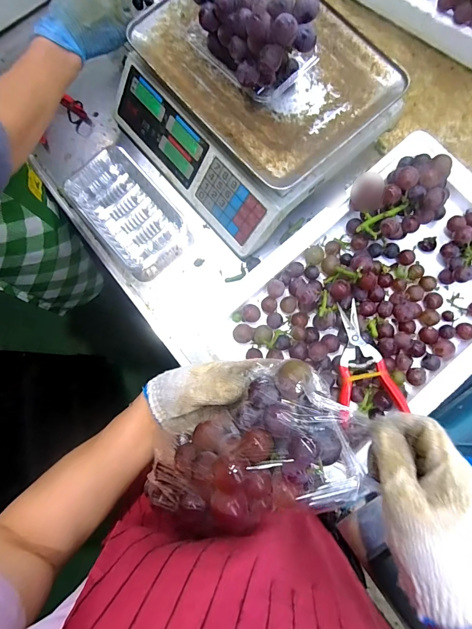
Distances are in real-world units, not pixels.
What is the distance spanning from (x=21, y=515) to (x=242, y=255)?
39.5 centimetres

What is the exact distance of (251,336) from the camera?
0.477 metres

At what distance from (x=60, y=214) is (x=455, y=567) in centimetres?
65.7

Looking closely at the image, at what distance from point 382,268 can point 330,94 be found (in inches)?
9.77

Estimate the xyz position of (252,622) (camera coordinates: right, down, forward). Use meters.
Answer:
(0.010, 0.180, 0.200)

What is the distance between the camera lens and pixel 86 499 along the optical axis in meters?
0.327

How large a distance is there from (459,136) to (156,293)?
559mm

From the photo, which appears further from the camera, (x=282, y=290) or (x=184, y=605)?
(x=282, y=290)

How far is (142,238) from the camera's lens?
0.536 meters

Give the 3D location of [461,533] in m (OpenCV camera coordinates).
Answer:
(0.146, 0.142, 0.222)

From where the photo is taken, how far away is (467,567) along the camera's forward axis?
0.737 feet

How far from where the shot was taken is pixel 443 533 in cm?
21.9

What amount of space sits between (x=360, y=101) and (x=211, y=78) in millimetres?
205

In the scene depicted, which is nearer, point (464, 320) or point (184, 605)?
point (184, 605)

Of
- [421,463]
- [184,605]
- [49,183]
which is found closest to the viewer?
[184,605]

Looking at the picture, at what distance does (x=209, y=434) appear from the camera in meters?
0.275

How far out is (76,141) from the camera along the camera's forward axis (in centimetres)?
58.4

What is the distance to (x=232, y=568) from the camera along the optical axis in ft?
0.727

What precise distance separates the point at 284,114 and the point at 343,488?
1.474ft

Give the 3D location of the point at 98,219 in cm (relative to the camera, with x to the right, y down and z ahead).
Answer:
(-21.6, -14.9, 53.9)

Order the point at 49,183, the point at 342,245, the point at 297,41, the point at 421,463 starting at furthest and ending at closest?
the point at 49,183 > the point at 342,245 > the point at 297,41 > the point at 421,463

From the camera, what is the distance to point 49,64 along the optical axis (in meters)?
0.448

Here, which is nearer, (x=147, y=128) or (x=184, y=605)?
(x=184, y=605)
